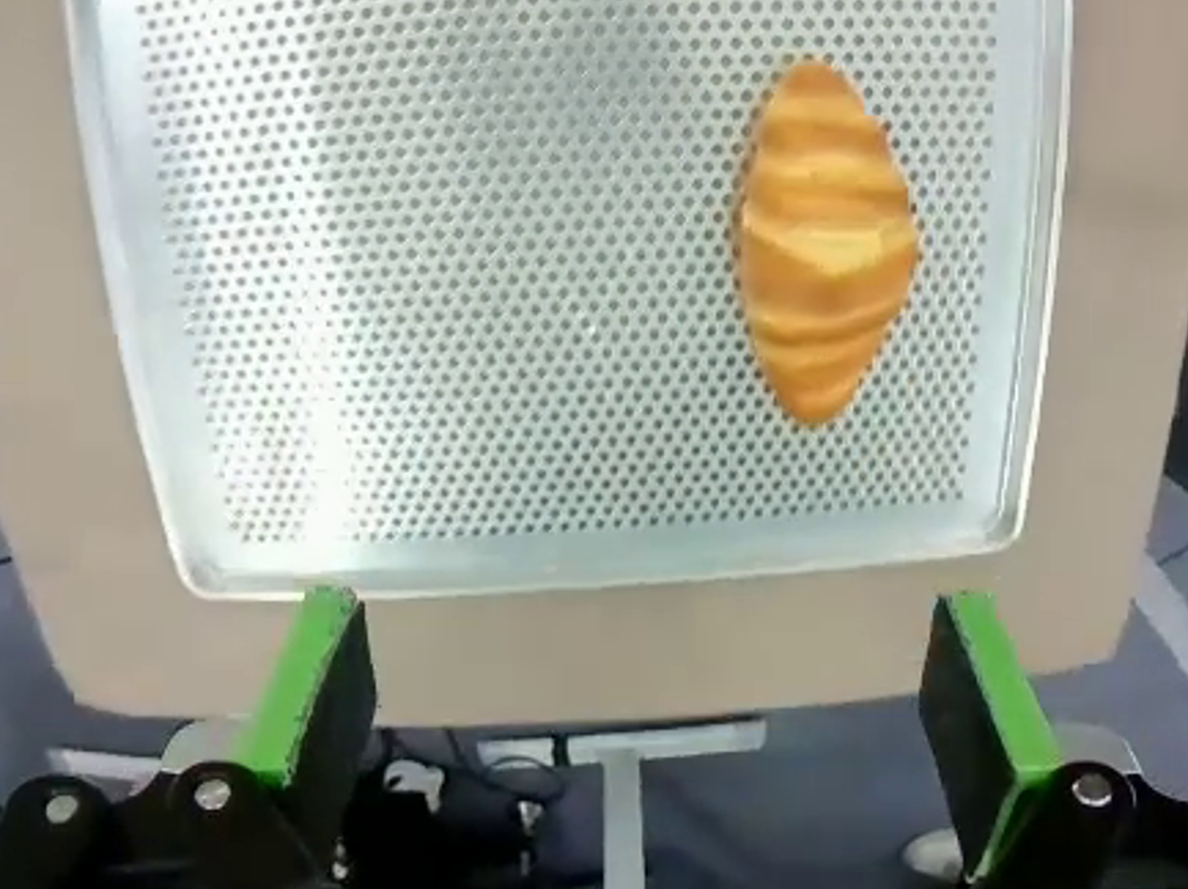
comparing the perforated tray at (415, 135) and the golden croissant, the one that's actually smaller is the golden croissant.
If the golden croissant were picked up and set down at the perforated tray at (415, 135), it would have traveled across the image to the left.
